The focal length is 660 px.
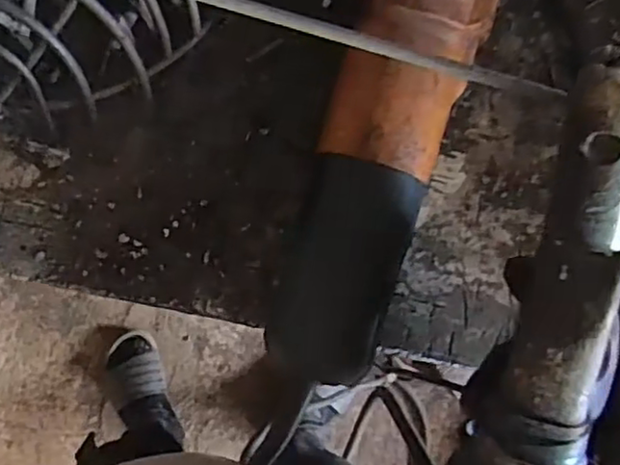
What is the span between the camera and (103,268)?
1.151ft

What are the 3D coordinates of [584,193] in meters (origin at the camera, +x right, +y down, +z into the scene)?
(0.075, -0.011, 0.190)

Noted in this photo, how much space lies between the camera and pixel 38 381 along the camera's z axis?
1.22m

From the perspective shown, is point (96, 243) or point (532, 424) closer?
point (532, 424)

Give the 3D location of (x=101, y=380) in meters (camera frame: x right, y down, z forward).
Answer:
(-0.403, 0.282, 1.221)

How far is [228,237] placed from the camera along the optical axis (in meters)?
0.37

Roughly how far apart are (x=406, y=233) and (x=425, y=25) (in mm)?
97

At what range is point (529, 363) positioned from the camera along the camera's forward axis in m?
0.20

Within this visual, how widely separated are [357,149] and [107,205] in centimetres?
14.5

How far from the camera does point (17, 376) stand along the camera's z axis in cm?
121.3

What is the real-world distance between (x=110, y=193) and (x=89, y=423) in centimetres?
98.9

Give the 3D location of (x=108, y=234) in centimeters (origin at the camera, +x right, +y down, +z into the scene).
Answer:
(-11.3, 0.1, 35.4)

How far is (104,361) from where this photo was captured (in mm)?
1219

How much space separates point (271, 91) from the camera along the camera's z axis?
0.37 m

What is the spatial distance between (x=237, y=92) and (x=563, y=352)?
0.23 metres

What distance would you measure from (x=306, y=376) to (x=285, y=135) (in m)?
0.14

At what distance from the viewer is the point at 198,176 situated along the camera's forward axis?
36.5 cm

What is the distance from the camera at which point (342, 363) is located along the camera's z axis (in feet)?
1.04

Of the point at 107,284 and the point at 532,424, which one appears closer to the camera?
the point at 532,424

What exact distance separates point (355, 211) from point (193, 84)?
0.12 meters
